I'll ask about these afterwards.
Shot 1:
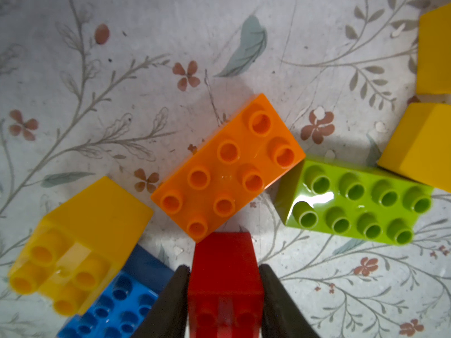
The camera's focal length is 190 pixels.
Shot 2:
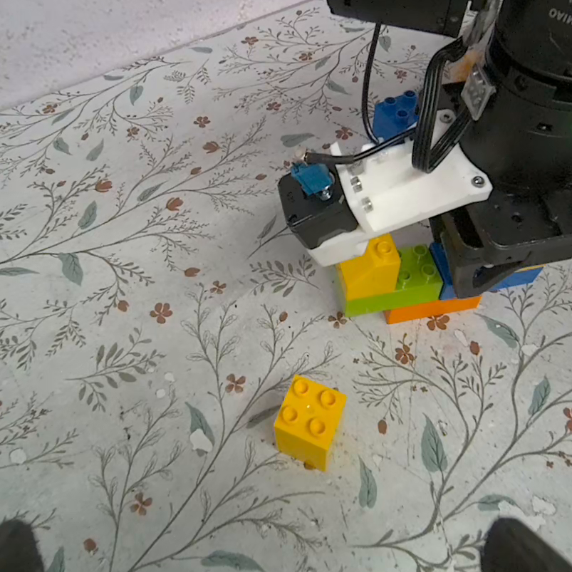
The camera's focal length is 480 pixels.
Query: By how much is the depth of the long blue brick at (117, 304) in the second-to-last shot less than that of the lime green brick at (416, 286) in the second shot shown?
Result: 170 millimeters
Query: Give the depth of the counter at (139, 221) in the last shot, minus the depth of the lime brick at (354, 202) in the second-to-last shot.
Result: 316 millimeters
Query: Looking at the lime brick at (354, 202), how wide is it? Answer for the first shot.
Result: 32 millimeters
